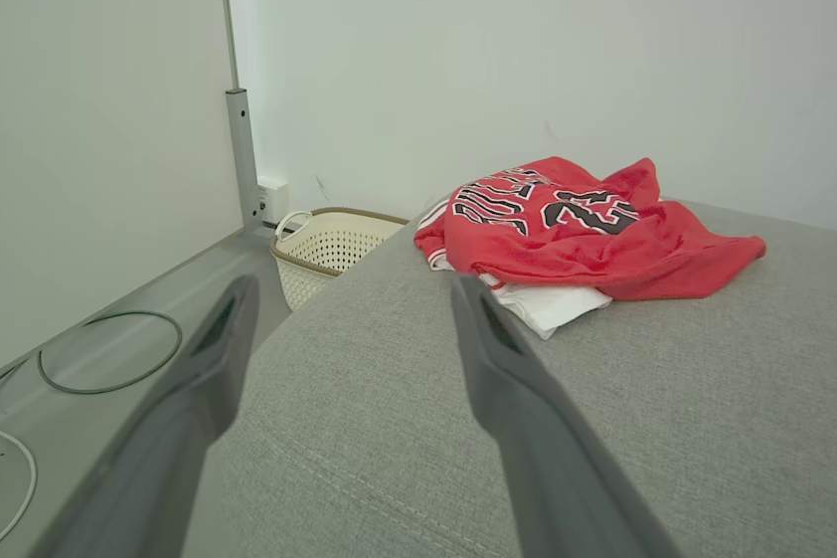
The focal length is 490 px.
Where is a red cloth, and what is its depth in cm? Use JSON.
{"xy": [545, 224], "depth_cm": 37.3}
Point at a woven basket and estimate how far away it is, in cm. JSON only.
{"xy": [346, 234], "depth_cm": 96.6}
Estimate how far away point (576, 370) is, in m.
0.28
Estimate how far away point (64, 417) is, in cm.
72.9
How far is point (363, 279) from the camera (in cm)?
39.4
